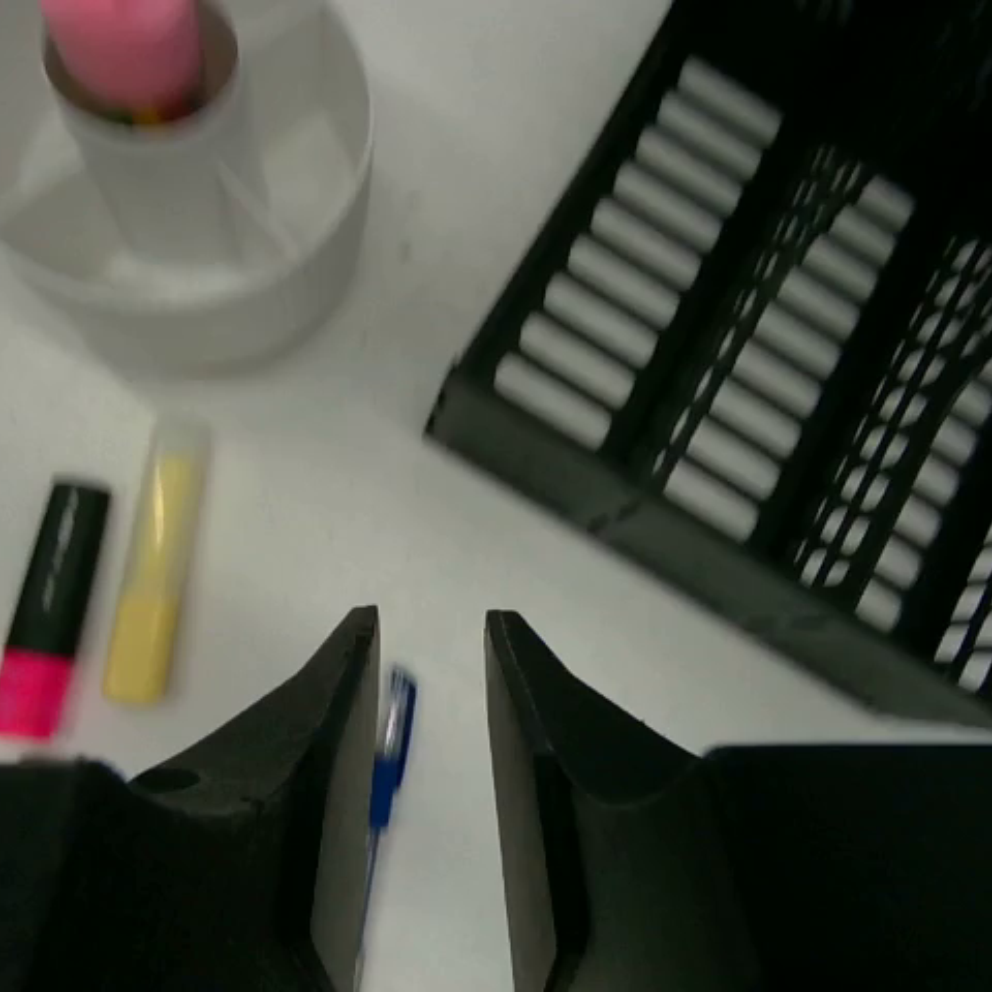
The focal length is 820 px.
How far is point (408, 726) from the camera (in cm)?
34.5
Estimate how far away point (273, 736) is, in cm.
8.6
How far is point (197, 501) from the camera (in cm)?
34.3
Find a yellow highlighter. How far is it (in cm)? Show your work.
Position in the image: (162, 548)
Edge pixels: (130, 703), (186, 425)
Size in pixels = √((186 - 130)² + (703 - 425)²) = 284 px
Physical size ≈ 11.6 cm
Depth = focal length × physical size / size in pixels = 820 × 11.6 / 284 = 33.5 cm
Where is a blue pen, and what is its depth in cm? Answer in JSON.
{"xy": [395, 734], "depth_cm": 34.2}
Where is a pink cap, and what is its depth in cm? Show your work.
Position in the image: (129, 50)
Edge pixels: (60, 54), (201, 54)
Size in pixels = 201 - 60 = 141 px
Physical size ≈ 3.9 cm
Depth = focal length × physical size / size in pixels = 820 × 3.9 / 141 = 22.7 cm
